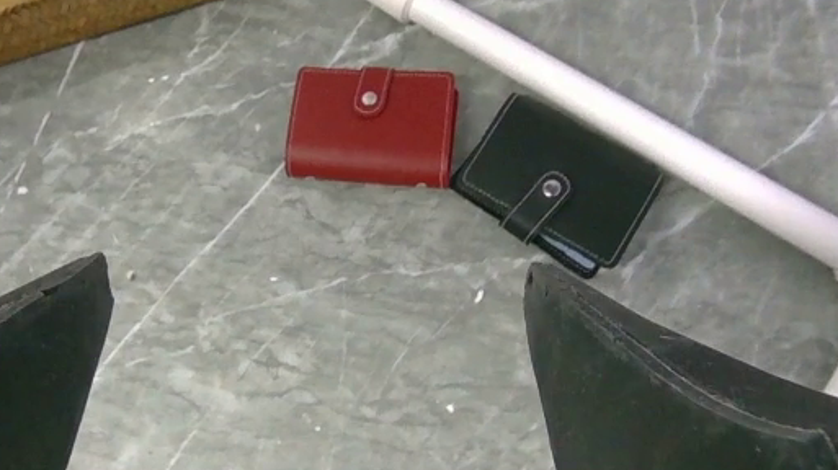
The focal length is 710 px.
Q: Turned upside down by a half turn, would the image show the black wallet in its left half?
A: yes
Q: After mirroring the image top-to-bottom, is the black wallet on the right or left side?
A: right
